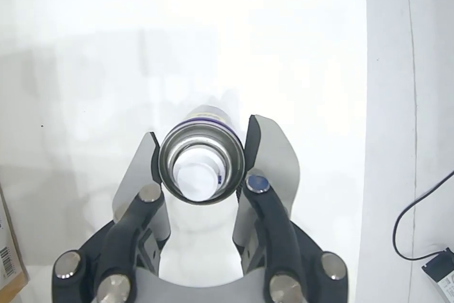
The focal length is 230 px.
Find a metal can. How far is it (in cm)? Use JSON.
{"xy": [201, 161], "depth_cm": 8.7}
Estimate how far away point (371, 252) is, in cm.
81.9
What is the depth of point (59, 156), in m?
0.226
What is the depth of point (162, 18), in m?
0.196
